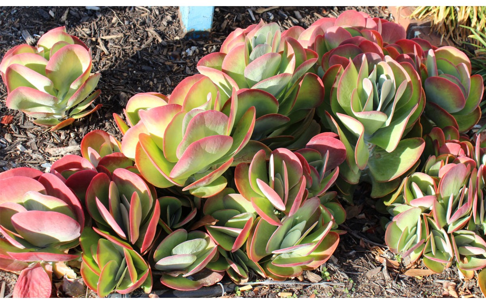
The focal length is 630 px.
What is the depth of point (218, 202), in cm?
122.3
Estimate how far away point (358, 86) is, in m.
1.21
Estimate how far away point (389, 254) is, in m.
1.36
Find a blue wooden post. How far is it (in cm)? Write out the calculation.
Position in the image: (196, 20)
Edges: (180, 19), (212, 20)
Span in the image = sqrt((212 - 180)^2 + (20 - 19)^2) = 32 px
True span: about 8.8 cm
Depth = focal length * true span / span in the image = 630 * 8.8 / 32 = 173.2 cm
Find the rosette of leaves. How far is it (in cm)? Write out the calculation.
Position in the image: (192, 138)
Edges: (136, 163), (270, 101)
Span in the image = sqrt((270 - 136)^2 + (163 - 101)^2) = 148 px
True span: about 26.0 cm
Depth = focal length * true span / span in the image = 630 * 26.0 / 148 = 110.7 cm
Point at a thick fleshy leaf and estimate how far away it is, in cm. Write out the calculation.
Position in the image: (45, 227)
Edges: (11, 223), (79, 231)
Span in the image = sqrt((79 - 11)^2 + (231 - 223)^2) = 68 px
True span: about 11.3 cm
Depth = focal length * true span / span in the image = 630 * 11.3 / 68 = 104.7 cm
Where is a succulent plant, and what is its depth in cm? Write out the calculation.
Position in the image: (376, 120)
Edges: (364, 55), (383, 195)
Span in the image = sqrt((383 - 364)^2 + (195 - 55)^2) = 141 px
True span: about 27.6 cm
Depth = focal length * true span / span in the image = 630 * 27.6 / 141 = 123.3 cm
